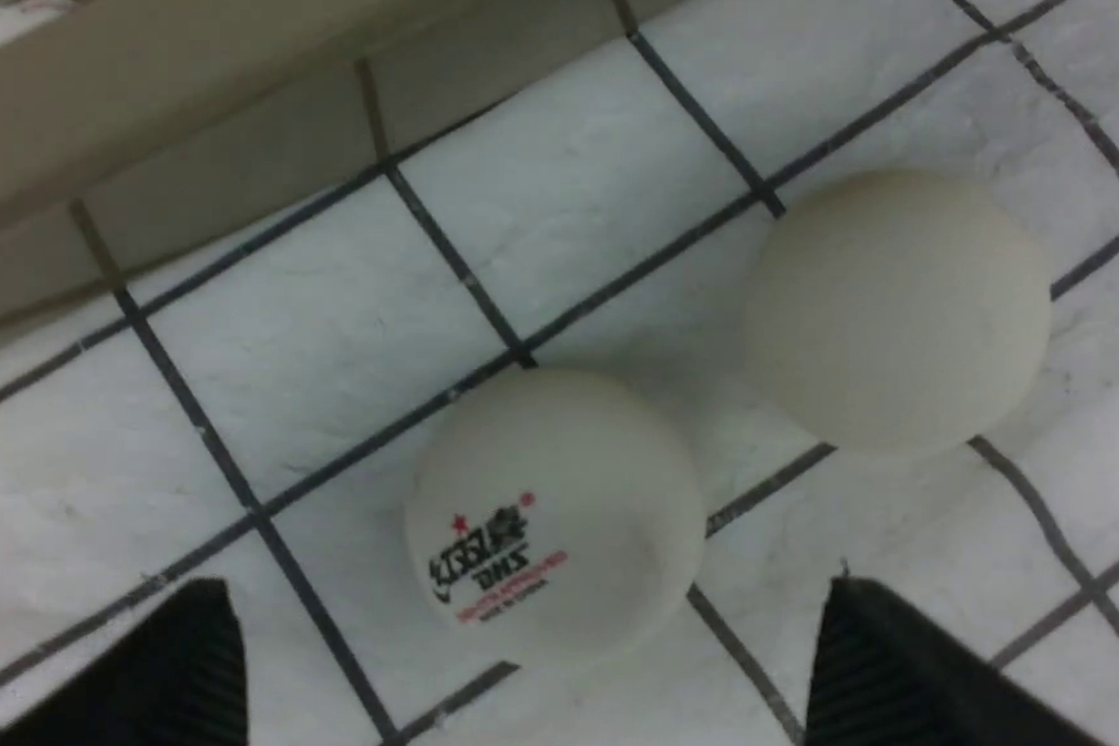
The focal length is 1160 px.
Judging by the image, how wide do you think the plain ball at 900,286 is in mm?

40 millimetres

